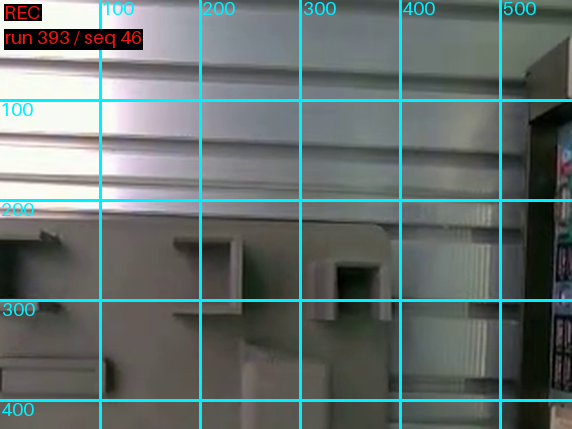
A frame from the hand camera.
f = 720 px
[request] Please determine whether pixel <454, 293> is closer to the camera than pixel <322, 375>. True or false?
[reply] false
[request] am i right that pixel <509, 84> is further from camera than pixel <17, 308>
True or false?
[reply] true
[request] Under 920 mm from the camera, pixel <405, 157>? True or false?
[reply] true
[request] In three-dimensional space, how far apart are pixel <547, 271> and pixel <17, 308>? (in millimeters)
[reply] Best guess: 261 mm.
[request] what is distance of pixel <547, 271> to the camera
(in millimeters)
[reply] 378 mm or so.
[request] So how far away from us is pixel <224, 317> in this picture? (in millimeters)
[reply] Somewhere near 367 mm.
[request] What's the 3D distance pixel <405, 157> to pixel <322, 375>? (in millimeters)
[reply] Estimated: 189 mm.
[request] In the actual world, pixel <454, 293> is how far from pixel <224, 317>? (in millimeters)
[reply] Estimated: 123 mm.
